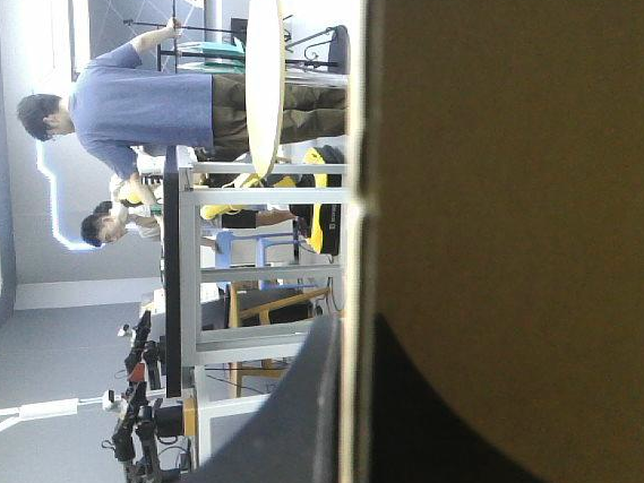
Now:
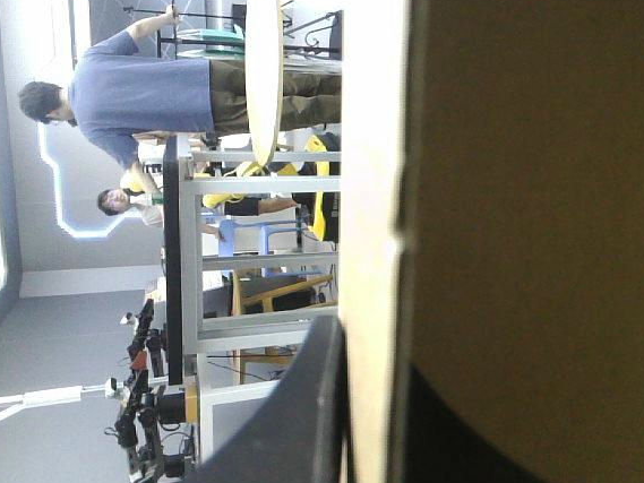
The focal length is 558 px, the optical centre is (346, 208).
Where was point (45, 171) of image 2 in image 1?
[43, 182]
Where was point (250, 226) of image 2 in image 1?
[247, 239]
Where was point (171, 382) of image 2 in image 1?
[169, 395]
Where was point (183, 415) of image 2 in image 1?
[181, 428]
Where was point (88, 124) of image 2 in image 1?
[88, 135]
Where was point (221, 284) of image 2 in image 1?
[217, 297]
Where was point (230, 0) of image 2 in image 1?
[229, 14]
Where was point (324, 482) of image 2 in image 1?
on the gripper
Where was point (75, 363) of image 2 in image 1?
[70, 376]
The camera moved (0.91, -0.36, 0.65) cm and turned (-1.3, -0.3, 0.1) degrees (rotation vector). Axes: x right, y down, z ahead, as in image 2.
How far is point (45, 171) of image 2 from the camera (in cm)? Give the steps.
Same point in image 1: (43, 182)
Lens distortion: small
Corrected for the turn = (43, 182) rotated by (1.3, 0.3, -0.1) degrees = (46, 170)
Disparity in x = 46 - 45 = 1 px, too small to triangulate
Estimated depth ~ 550.9 cm
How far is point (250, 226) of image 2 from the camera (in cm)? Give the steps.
Same point in image 1: (247, 239)
Lens distortion: small
Corrected for the turn = (247, 239) rotated by (1.3, 0.3, -0.1) degrees = (250, 226)
Disparity in x = 250 - 250 = 0 px, too small to triangulate
Estimated depth ~ 465.7 cm
